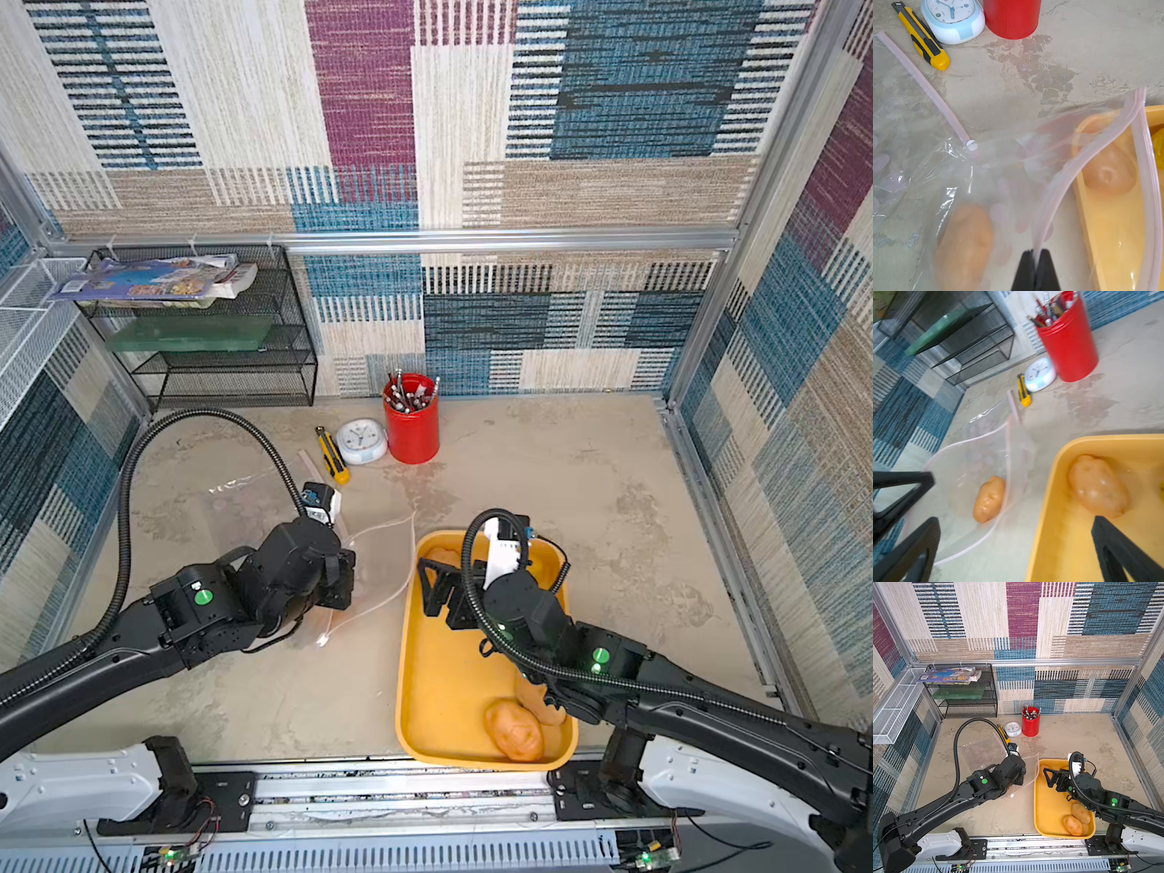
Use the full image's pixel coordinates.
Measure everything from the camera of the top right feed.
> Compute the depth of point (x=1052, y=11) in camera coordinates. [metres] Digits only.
0.436
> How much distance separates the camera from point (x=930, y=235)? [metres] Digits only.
0.286
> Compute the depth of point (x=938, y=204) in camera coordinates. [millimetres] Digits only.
299
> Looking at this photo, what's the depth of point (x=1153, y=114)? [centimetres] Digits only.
29.2
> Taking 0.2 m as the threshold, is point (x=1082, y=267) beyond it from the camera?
yep
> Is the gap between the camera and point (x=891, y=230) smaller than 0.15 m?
nope
